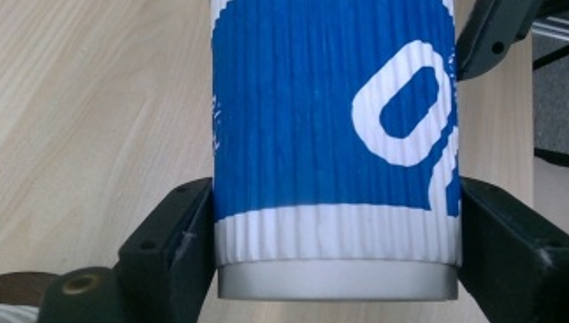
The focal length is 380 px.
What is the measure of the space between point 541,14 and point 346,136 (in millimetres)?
1326

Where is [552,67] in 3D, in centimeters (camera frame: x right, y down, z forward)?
(75.7, -26.5, 105.6)

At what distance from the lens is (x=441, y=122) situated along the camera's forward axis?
0.242 ft

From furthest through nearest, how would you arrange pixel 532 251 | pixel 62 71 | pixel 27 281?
pixel 62 71 > pixel 27 281 > pixel 532 251

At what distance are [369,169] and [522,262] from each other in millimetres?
31

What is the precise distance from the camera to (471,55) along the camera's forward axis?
0.340ft

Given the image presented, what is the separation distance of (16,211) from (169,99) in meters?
0.097

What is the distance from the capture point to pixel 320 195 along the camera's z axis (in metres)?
0.066

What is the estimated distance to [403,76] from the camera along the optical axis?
0.071m

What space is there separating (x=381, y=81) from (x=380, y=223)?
0.084 ft

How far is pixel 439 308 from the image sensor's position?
0.602ft

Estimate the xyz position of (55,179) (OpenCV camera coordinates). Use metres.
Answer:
(-0.119, 0.010, 0.201)

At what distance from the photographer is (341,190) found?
0.217ft

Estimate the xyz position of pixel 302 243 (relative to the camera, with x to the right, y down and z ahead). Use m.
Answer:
(0.003, 0.014, 0.065)

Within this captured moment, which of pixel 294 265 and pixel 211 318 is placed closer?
pixel 294 265

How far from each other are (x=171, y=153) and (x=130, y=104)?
0.040 m

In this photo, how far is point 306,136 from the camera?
0.225 ft

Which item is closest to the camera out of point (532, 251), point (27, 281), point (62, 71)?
point (532, 251)

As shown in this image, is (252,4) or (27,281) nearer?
(252,4)

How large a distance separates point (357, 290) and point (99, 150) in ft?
0.612

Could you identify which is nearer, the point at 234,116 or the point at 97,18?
the point at 234,116

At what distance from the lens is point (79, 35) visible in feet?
0.792

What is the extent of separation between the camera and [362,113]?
0.068 metres
